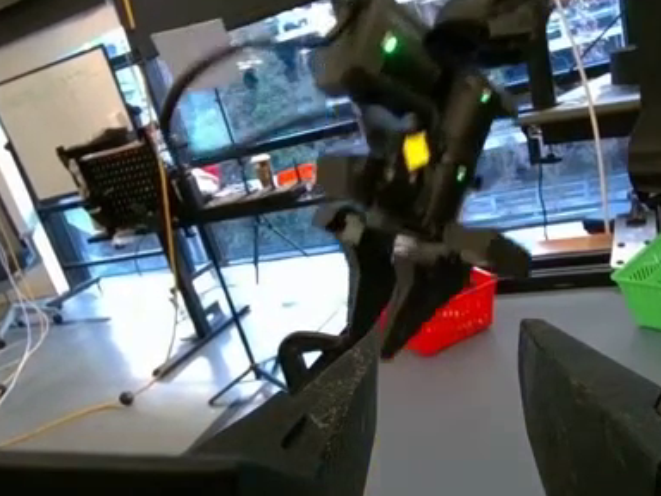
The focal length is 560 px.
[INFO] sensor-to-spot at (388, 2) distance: 35cm
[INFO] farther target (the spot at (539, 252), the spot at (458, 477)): The spot at (539, 252)
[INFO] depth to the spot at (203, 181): 253cm
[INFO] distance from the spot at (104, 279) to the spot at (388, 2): 410cm
